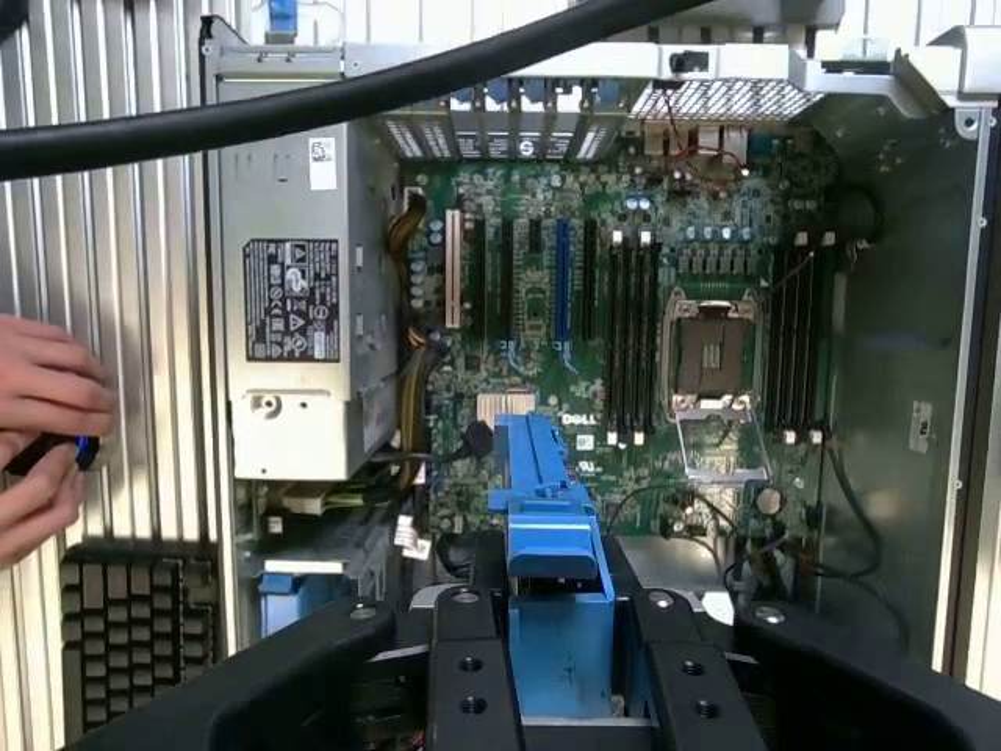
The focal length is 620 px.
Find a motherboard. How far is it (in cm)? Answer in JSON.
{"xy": [637, 298], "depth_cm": 46.7}
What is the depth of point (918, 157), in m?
0.364
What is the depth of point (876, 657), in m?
0.089
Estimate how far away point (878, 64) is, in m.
0.322
